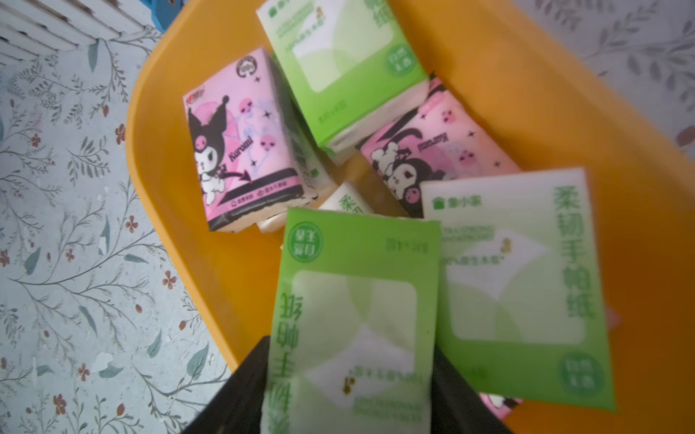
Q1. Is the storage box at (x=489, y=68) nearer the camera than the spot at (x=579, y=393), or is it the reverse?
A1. the spot at (x=579, y=393)

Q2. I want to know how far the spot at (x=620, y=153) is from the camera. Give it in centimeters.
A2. about 7.6cm

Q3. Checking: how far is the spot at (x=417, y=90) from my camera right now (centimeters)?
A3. about 10.3cm

